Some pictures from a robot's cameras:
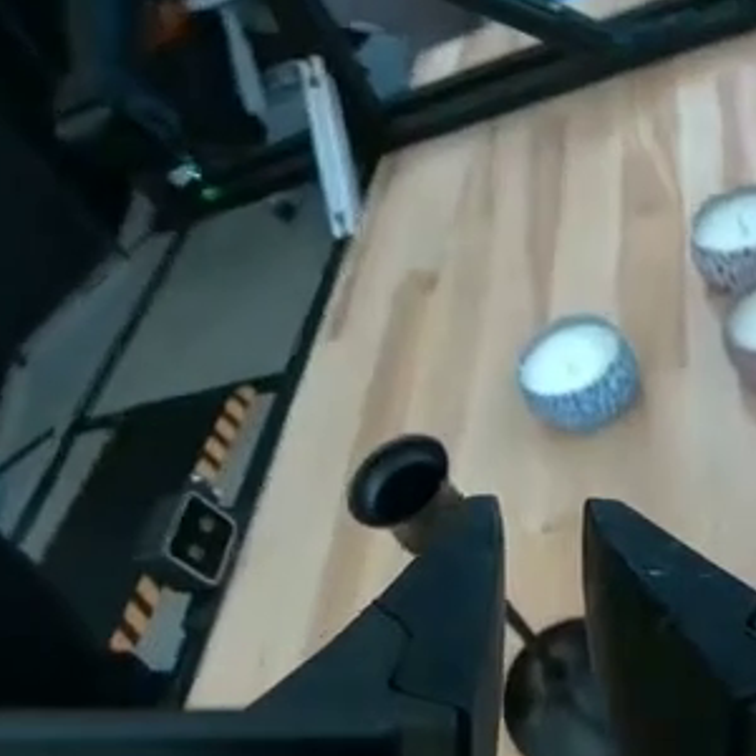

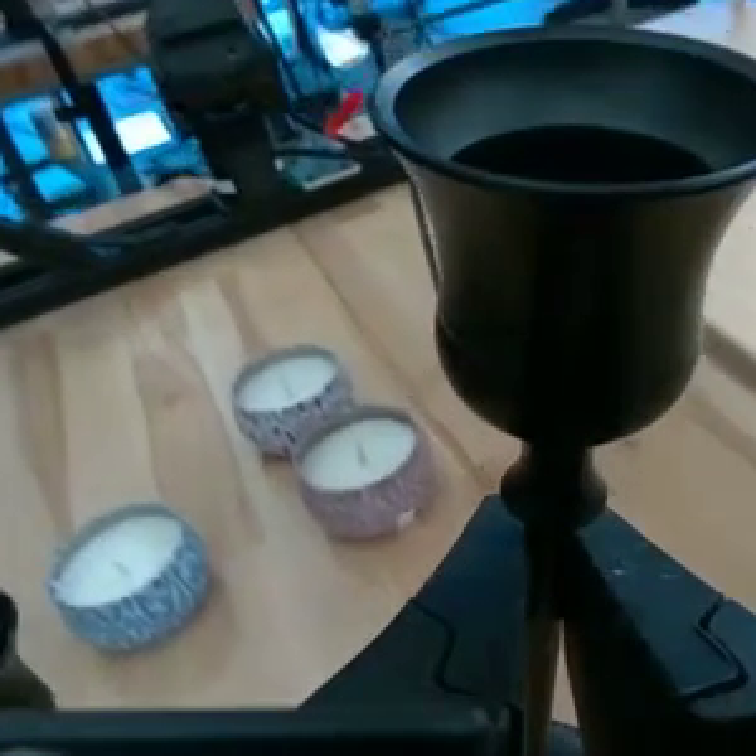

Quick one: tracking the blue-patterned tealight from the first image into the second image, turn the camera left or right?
Left

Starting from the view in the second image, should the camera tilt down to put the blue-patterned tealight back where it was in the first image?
Yes

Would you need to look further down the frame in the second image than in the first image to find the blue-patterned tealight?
Yes

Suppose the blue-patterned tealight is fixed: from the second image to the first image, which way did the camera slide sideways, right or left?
Left

